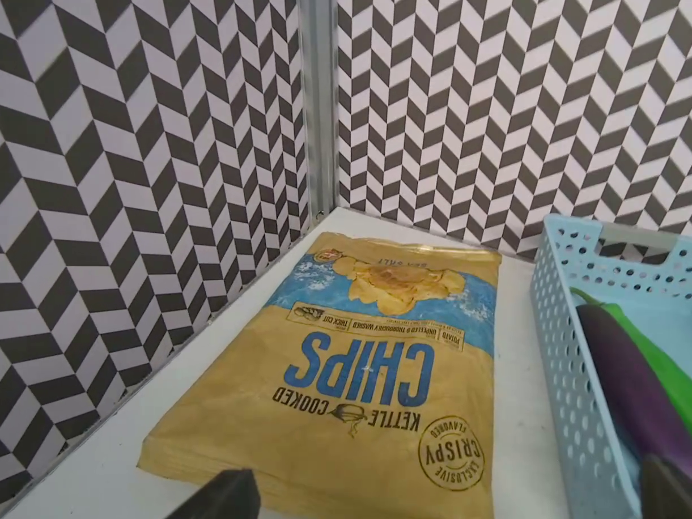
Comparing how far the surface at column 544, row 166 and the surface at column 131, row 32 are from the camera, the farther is the surface at column 544, row 166.
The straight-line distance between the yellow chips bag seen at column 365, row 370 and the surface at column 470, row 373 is 84 mm.
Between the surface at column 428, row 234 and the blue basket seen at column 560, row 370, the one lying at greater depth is the surface at column 428, row 234.
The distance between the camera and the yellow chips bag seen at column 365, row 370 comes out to 305 mm.
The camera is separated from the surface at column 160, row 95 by 330 mm.
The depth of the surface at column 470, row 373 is 299 mm.
